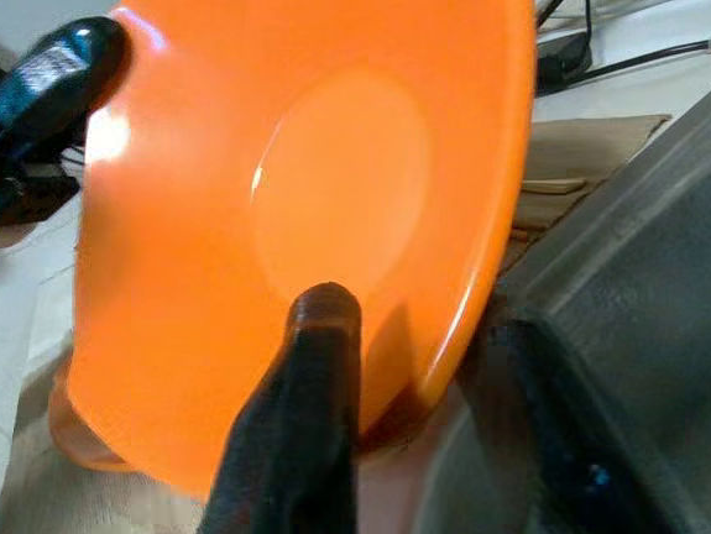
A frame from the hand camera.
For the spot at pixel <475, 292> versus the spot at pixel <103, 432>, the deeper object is the spot at pixel <103, 432>.
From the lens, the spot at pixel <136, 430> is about 16.6 cm away.
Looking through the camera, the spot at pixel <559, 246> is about 24.1 cm away.
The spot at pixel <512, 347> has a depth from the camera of 7.0 cm.
